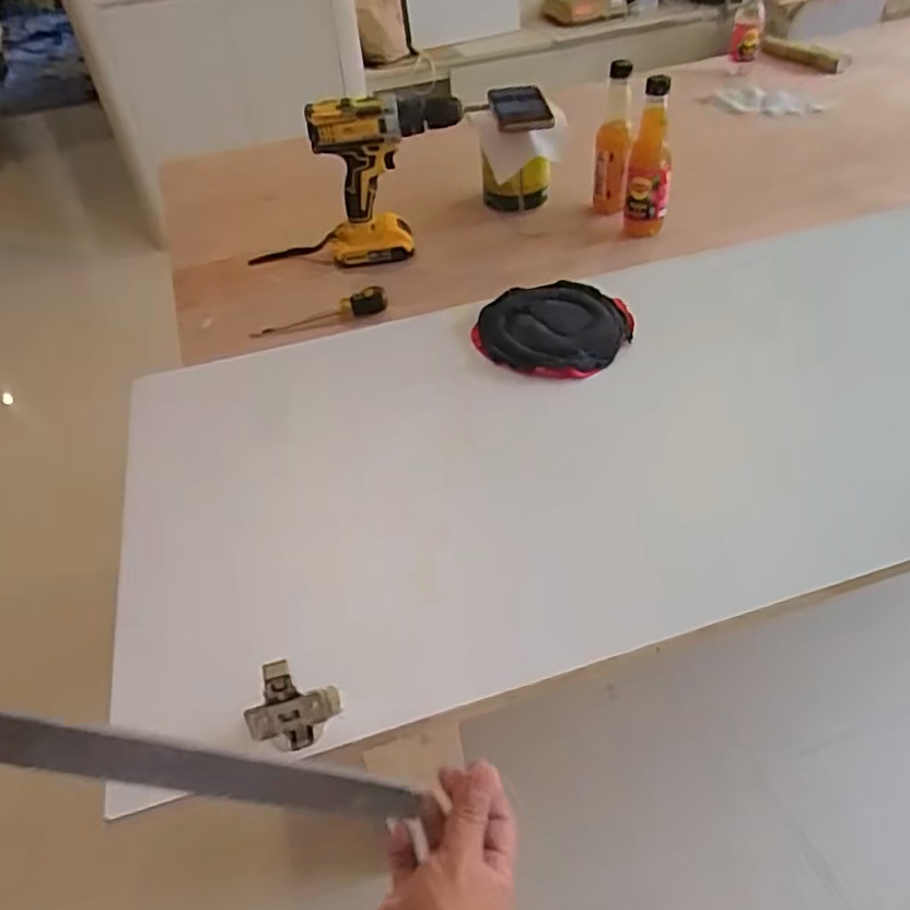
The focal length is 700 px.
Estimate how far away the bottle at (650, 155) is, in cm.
93.5
